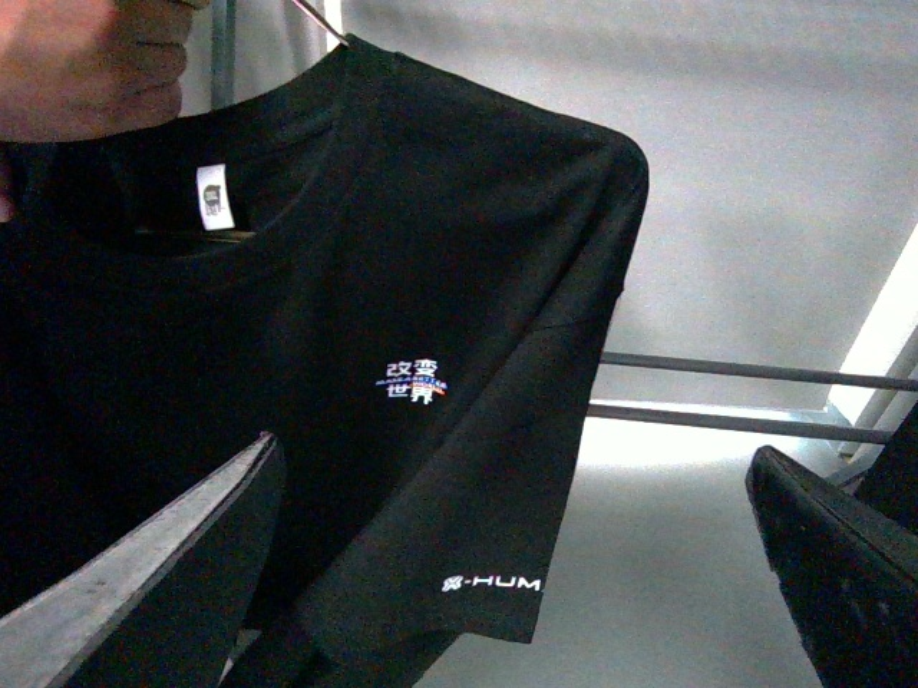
Compared with the left side of the image, does the right side show less or more of the white neck label at [213, 197]?
Less

With the gripper at the image centre, which of its sides is less likely to bump the white neck label at [213, 197], left or right?
Right

